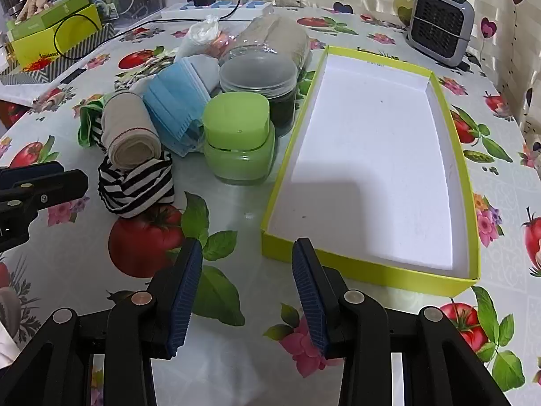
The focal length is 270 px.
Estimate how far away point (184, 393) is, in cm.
12.5
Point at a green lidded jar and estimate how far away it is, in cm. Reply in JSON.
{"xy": [240, 141], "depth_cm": 18.6}
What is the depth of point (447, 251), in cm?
16.4
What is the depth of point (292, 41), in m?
0.29
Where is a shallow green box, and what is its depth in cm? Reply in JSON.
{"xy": [361, 270], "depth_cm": 15.0}
